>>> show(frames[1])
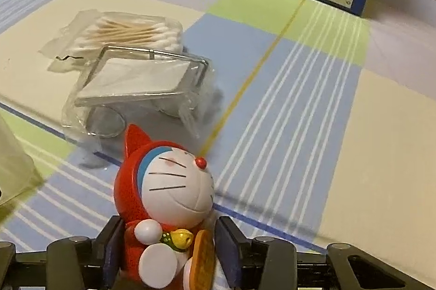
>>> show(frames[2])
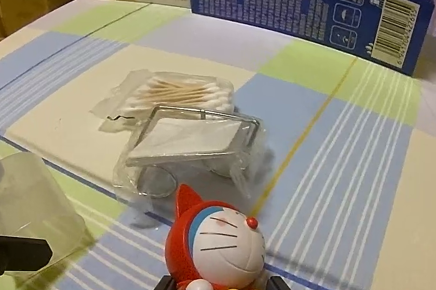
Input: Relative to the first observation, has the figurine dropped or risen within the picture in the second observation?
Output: Dropped
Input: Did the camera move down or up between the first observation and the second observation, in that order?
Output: Up
